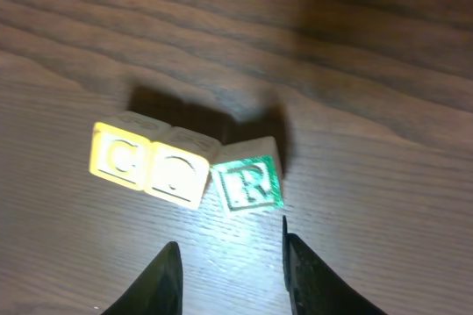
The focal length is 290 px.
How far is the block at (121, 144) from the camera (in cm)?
14.7
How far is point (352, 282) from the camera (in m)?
0.18
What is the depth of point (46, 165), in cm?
19.2
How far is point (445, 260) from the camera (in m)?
0.16
